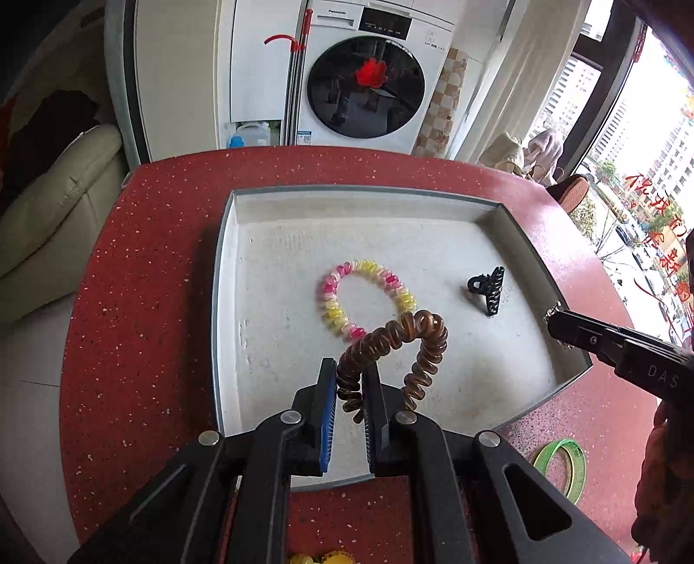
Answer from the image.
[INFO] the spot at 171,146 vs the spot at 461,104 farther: The spot at 461,104
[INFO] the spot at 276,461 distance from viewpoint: 0.06 metres
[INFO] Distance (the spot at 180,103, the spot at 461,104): 1.26 metres
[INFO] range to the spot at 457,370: 0.18 metres
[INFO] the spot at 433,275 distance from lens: 0.22 metres
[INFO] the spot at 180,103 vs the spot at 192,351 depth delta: 0.36 metres
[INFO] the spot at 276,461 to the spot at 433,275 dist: 0.20 metres
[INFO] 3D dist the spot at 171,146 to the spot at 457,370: 0.96 metres
